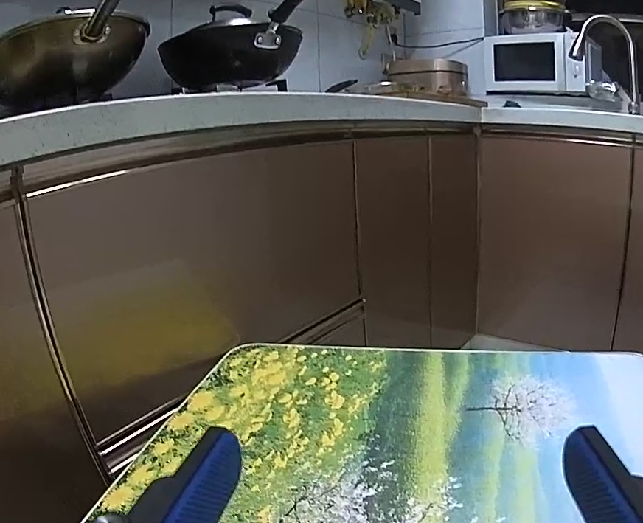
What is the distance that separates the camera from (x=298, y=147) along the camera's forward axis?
69.1cm

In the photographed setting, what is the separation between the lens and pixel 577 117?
101.3 centimetres

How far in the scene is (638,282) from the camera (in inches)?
39.61

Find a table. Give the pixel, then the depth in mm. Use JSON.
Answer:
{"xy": [409, 471], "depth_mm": 363}

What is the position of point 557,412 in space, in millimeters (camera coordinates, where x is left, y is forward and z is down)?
(-241, 404, 155)

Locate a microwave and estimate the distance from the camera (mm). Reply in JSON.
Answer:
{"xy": [526, 62], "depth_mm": 1517}

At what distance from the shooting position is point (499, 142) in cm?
118.7

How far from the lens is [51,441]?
1.396ft

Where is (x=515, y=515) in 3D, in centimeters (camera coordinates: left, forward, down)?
(-14.5, 28.9, 19.8)

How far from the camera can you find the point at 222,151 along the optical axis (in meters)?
0.582

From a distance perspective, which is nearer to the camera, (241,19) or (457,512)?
(457,512)

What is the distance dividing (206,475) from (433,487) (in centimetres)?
30.8

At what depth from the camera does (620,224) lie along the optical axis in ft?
3.313

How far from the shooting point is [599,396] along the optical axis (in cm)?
41.5

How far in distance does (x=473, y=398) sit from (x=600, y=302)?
88.5 centimetres

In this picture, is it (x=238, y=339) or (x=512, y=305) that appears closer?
(x=238, y=339)

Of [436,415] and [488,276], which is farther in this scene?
[488,276]

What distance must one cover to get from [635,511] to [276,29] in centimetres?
91.2

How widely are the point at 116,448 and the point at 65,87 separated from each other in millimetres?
539
